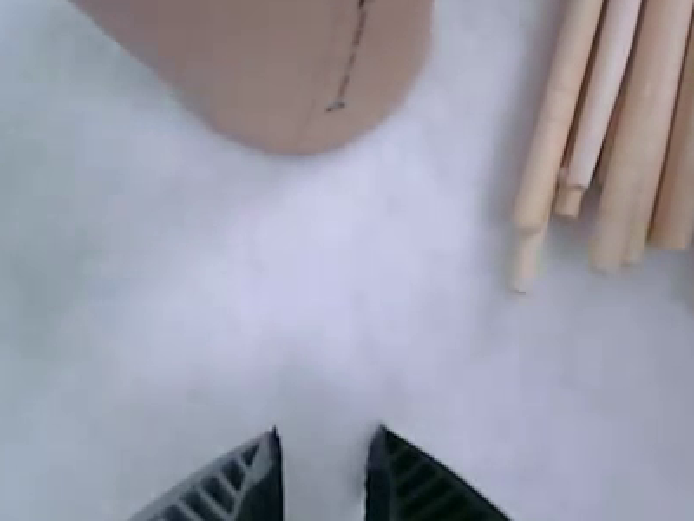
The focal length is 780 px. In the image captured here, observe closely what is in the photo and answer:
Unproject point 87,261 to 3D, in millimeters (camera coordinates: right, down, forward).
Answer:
(-54, 0, 162)

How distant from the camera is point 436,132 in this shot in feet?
0.515

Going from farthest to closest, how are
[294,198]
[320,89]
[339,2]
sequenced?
[294,198] → [320,89] → [339,2]

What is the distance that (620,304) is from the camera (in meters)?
0.145

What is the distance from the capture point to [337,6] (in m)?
0.106

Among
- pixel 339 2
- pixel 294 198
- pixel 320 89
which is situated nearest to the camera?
pixel 339 2

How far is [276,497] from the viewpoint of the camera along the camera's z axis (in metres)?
0.124

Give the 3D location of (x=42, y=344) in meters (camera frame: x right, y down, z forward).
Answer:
(-0.063, 0.017, 0.160)

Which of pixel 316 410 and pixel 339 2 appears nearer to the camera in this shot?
pixel 339 2

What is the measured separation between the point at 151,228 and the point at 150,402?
0.117 ft

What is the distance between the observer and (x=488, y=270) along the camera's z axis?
0.150 meters

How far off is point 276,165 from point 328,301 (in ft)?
0.099

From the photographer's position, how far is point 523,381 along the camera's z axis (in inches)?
5.68

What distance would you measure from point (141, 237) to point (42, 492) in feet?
0.180

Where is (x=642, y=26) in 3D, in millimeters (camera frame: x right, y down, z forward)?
(53, -42, 146)

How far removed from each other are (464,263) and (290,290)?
34 millimetres

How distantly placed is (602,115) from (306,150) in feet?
0.181

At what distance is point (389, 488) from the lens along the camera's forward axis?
0.116 meters

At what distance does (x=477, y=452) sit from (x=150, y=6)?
0.308 ft

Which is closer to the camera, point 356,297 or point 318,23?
point 318,23

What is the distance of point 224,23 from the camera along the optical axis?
0.330 feet

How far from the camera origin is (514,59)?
15.8 cm
